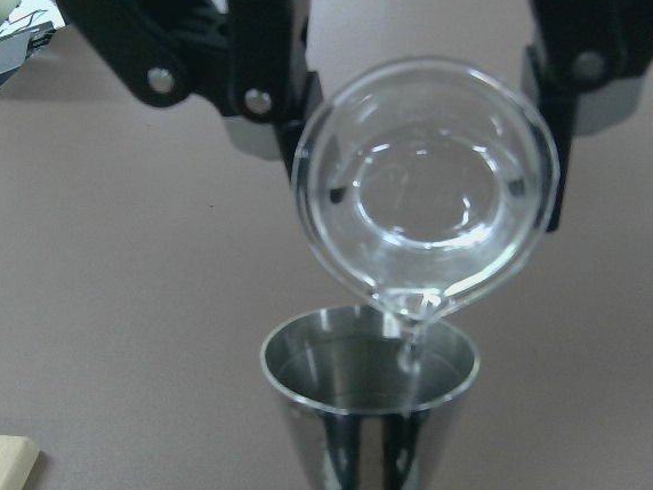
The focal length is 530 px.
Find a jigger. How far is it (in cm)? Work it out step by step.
Position in the image: (368, 402)
Endpoints: (282, 411), (457, 411)
Size in pixels = 457 - 282 = 175 px
True size: about 5.3 cm
Distance from the camera = focal length * true size / size in pixels = 530 * 5.3 / 175 = 16.1 cm
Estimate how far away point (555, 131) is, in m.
0.11
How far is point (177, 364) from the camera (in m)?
0.35
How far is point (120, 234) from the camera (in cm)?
44.9
